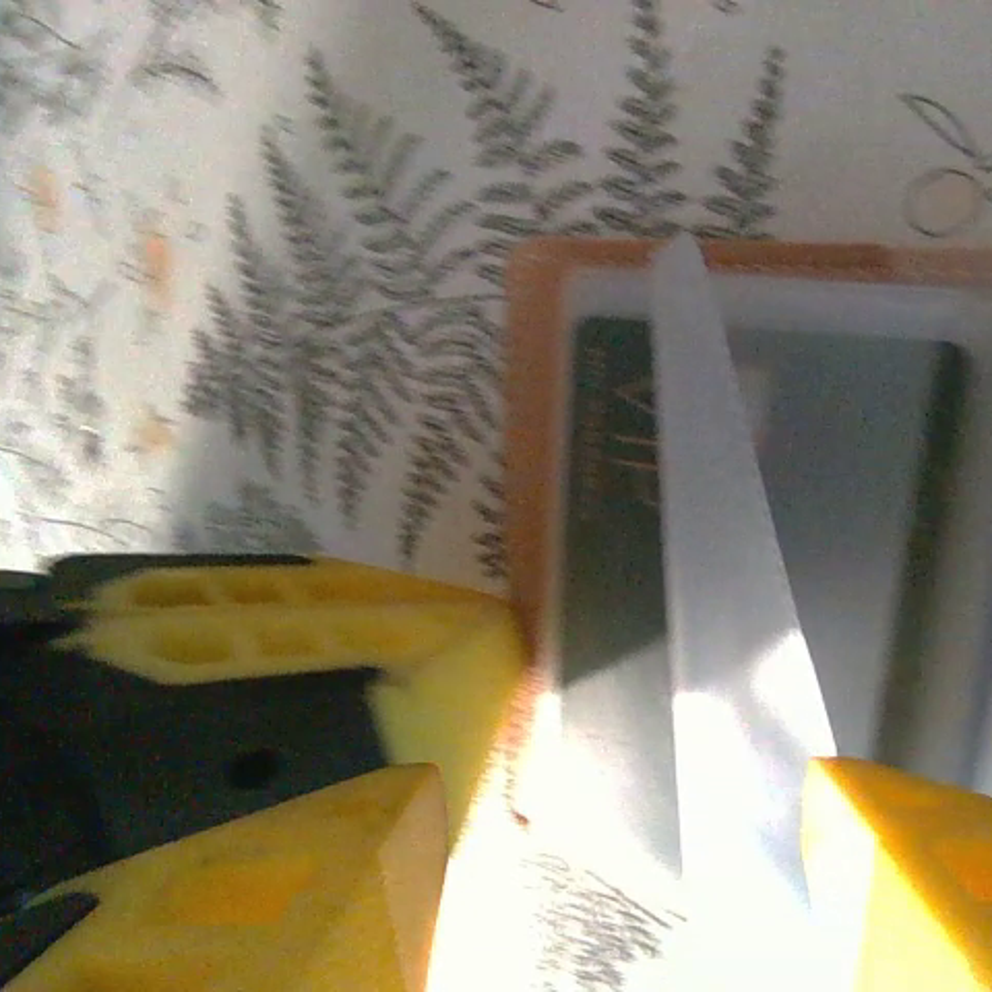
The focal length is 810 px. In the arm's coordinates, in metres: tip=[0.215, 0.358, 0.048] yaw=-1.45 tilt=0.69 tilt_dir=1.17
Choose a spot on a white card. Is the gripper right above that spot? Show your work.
White card: at (724, 621)
Where the gripper would land: (739, 721)
Offset right in the picture ≈ -0.002 m
Offset up in the picture ≈ 0.014 m
Picture right, in the arm's axes = (cos(yaw), sin(yaw)) = (cos(-1.45), sin(-1.45)) = (0.121, -0.993)
Picture up, in the arm's axes = (-sin(yaw), cos(yaw)) = (0.993, 0.121)
Move = offset right × picture right + offset up × picture up = -0.002 × (0.121, -0.993) + 0.014 × (0.993, 0.121) = (0.014, 0.004) m
Target = tip + move = (0.215, 0.358) + (0.014, 0.004) = (0.229, 0.362) m
Length of the move = √(0.014² + 0.004²) = 0.015 m
Lined up (within 0.02 m)? 0.015 < 0.02, so yes
